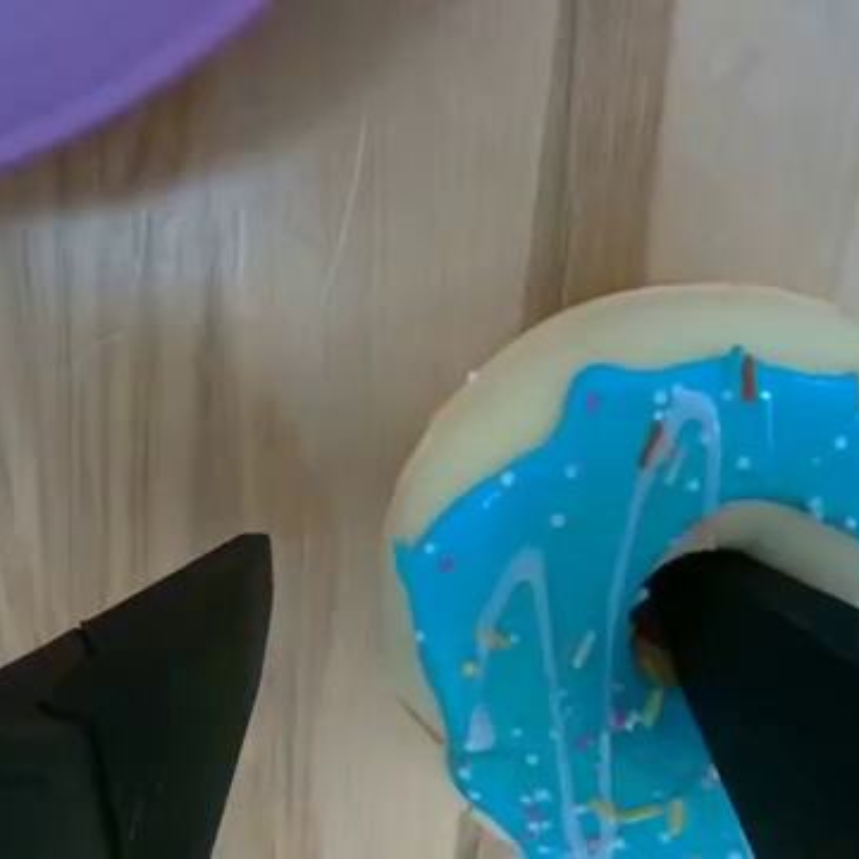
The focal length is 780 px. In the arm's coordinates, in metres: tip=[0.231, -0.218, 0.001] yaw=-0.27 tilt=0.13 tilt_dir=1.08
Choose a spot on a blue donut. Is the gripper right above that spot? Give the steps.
Blue donut: at (583, 538)
Spot straight below the gripper: (473, 573)
Error right in the picture ~ 0.010 m
Error up in the picture ~ 0.013 m
Picture right, in the arm's axes = (cos(yaw), sin(yaw)) = (cos(-0.27), sin(-0.27)) = (0.964, -0.267)
Picture up, in the arm's axes = (-sin(yaw), cos(yaw)) = (0.267, 0.964)
Move = error right * picture right + error up * picture up = 0.010 * (0.964, -0.267) + 0.013 * (0.267, 0.964) = (0.013, 0.010) m
Goal = tip + move = (0.231, -0.218) + (0.013, 0.010) = (0.244, -0.208) m
Length of the move = sqrt(0.013**2 + 0.010**2) = 0.016 m
Lined up (within 0.02 m)? 0.016 < 0.02, so yes
